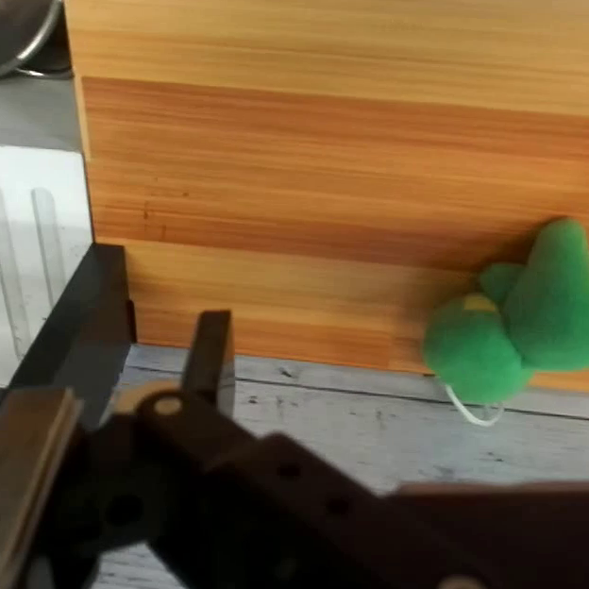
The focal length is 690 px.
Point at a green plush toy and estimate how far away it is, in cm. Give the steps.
Pixel: (522, 328)
Opposite edges: (485, 269), (557, 371)
Span in the image = √((557 − 485)² + (371 − 269)²) = 125 px
Physical span ≈ 4.0 cm
Distance = focal length × physical span / span in the image = 690 × 4.0 / 125 = 22.1 cm
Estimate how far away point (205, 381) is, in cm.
11.9
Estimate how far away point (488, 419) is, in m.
0.273
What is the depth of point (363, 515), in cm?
7.8
